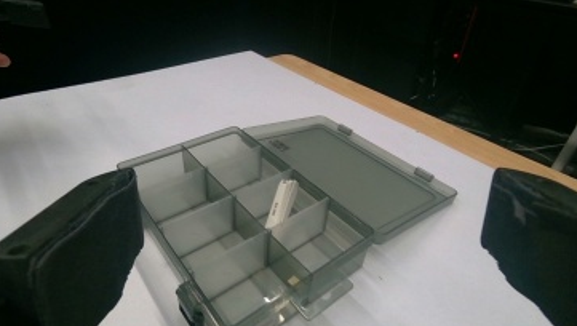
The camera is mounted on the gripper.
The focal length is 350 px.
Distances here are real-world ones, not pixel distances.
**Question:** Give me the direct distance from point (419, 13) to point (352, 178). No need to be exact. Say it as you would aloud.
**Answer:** one thousand two hundred seventy-two millimetres

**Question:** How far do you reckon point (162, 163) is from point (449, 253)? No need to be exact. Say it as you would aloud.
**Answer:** two hundred seventy-seven millimetres

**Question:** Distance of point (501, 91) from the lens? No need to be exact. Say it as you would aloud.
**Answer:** one thousand six hundred thirty-six millimetres

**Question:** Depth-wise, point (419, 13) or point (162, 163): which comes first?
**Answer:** point (162, 163)

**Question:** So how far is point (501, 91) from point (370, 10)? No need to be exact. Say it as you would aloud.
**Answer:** seven hundred forty-two millimetres

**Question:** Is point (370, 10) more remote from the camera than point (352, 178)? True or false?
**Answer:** true

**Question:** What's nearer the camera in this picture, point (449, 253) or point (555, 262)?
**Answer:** point (555, 262)

